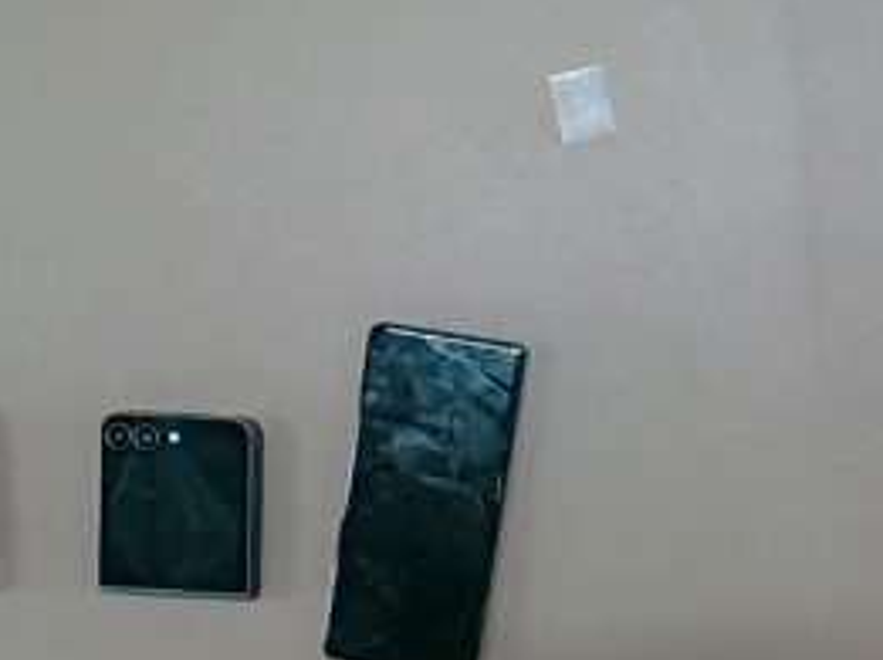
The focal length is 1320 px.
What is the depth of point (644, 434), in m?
0.595
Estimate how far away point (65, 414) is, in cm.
61.0
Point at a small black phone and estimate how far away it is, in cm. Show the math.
Location: (441, 394)
Edges: (350, 491), (497, 514)
Size in the image = √((497 − 350)² + (514 − 491)²) = 149 px
Actual size ≈ 6.8 cm
Distance = focal length × actual size / size in the image = 1320 × 6.8 / 149 = 60.2 cm
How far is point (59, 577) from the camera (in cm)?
61.9
